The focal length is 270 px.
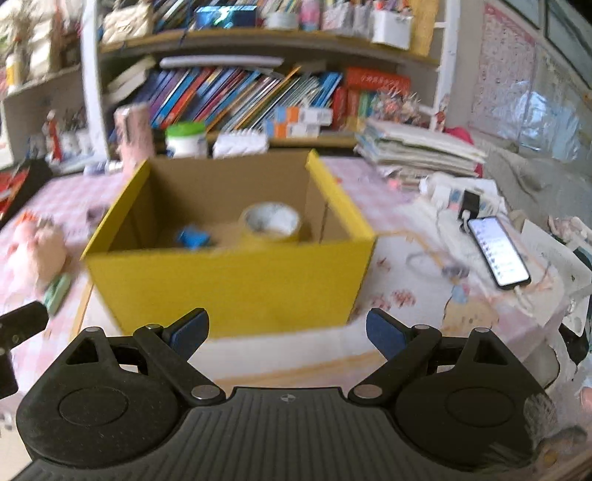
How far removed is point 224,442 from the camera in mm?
41

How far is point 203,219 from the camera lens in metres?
0.415

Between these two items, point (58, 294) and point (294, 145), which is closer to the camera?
point (58, 294)

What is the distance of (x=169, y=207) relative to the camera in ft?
1.280

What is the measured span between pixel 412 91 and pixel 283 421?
38.82 inches

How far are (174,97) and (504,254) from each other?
82.4 cm

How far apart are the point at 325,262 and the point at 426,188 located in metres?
0.460

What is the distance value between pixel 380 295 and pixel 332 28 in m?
0.614

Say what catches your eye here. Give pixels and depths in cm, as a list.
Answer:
- phone (498,252): 37.4 cm

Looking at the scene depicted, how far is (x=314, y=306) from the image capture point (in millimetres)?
257

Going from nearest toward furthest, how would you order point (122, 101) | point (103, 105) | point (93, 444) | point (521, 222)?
point (93, 444) < point (103, 105) < point (122, 101) < point (521, 222)

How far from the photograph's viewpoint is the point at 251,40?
56.3 cm

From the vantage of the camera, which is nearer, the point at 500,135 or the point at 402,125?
the point at 402,125

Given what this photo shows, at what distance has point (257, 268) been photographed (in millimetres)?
212

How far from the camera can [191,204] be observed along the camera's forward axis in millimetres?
395

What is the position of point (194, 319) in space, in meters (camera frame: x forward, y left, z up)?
(0.111, 0.039, -0.031)

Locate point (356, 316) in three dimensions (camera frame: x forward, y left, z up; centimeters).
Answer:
(30.3, -8.1, -8.1)

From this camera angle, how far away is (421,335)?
8.1cm
